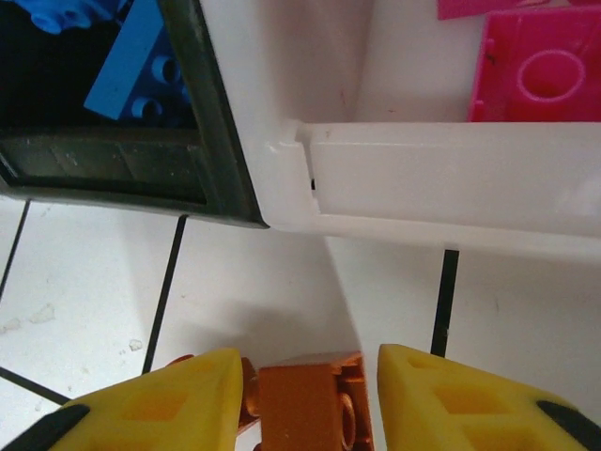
Please tell me the depth of the studded orange-brown brick located at (310, 410) as seen from the camera. (Unit: m) 0.082 metres
Please tell me the depth of the point at (216, 378) as seen from the camera. (Unit: m) 0.073 metres
Please tell me the depth of the point at (240, 138) as seen from the camera. (Unit: m) 0.081 metres
Please tell me the depth of the point at (494, 63) as seen from the camera. (Unit: m) 0.089 metres
Please tell me the depth of the point at (394, 126) as seen from the camera. (Unit: m) 0.073 metres
Please tell me the depth of the point at (503, 257) as seen from the camera. (Unit: m) 0.103 metres
